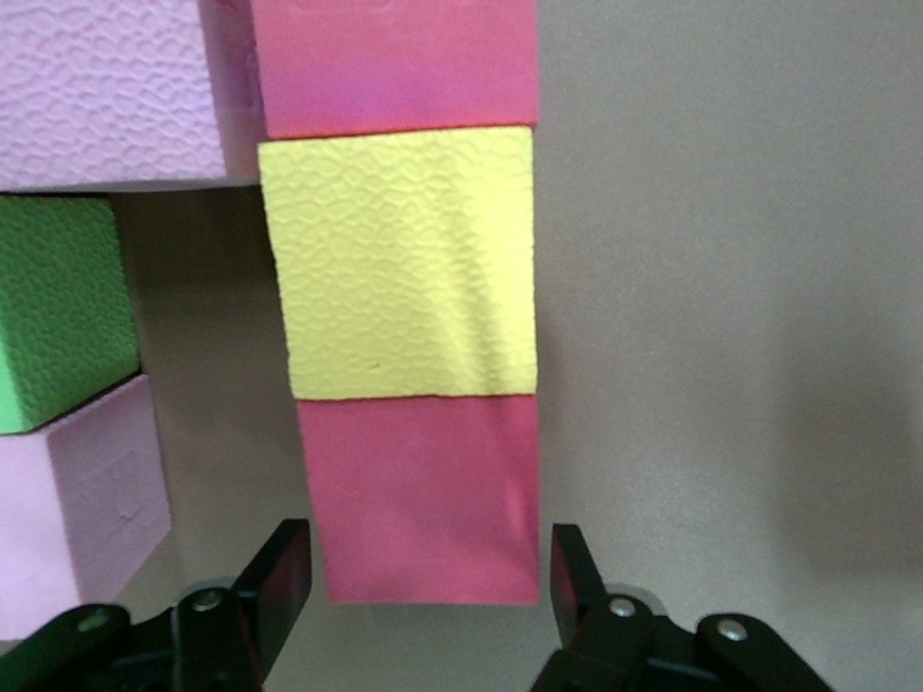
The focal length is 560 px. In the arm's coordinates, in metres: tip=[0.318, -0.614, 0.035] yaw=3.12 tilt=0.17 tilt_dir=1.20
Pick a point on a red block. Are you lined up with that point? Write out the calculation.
Red block: pixel (421, 498)
Going straight down, the gripper lands at: (431, 563)
Offset right in the picture ≈ 0.000 m
Offset up in the picture ≈ 0.029 m
Picture right, in the arm's axes = (cos(yaw), sin(yaw)) = (cos(3.12), sin(3.12)) = (-1.000, 0.022)
Picture up, in the arm's axes = (-sin(yaw), cos(yaw)) = (-0.022, -1.000)
Move = offset right × picture right + offset up × picture up = 0.000 × (-1.000, 0.022) + 0.029 × (-0.022, -1.000) = (-0.001, -0.029) m
Target = tip + move = (0.318, -0.614) + (-0.001, -0.029) = (0.317, -0.643) m
Length of the move = √((-0.001)² + (-0.029)²) = 0.029 m
Lined up (within 0.02 m)? 0.029 ≥ 0.02, so no
